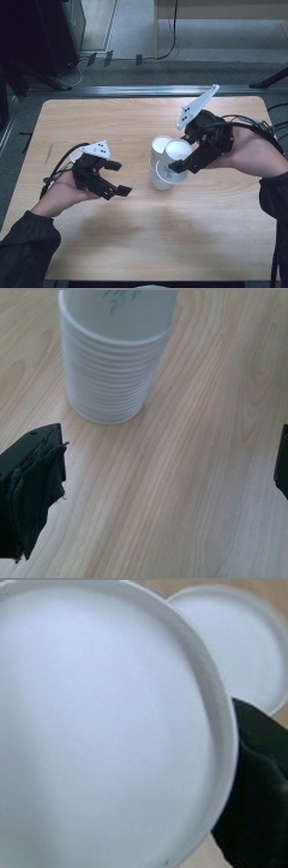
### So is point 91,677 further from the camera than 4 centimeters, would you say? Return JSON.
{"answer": true}

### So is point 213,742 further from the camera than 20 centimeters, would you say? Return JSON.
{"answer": false}

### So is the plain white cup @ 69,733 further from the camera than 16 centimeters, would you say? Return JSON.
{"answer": false}

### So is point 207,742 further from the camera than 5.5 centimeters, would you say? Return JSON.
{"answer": true}

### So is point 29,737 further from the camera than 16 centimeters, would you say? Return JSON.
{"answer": false}

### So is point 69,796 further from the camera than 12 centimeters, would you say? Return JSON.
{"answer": false}

